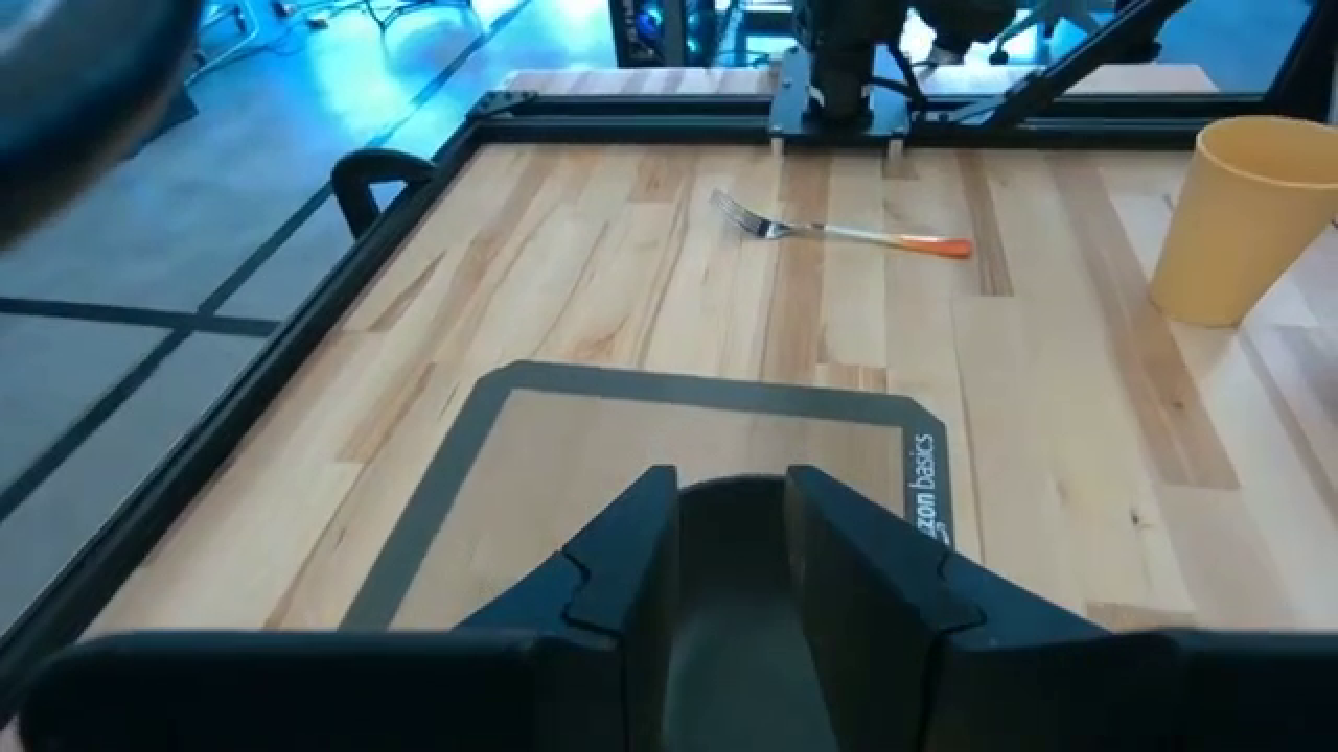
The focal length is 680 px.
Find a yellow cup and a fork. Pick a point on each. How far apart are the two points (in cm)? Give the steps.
Yellow cup: pixel (1257, 207), depth ~ 36.5 cm
Fork: pixel (764, 228), depth ~ 55.0 cm
Gap in the image plane ~ 24.7 cm
Depth gap = 55.0 - 36.5 = 18.5 cm
Distance = sqrt(gap in the image plane**2 + depth gap**2) = sqrt(24.7**2 + 18.5**2) = 30.9 cm
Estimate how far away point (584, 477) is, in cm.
39.3
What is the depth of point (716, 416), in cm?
41.5
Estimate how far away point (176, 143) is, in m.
2.905
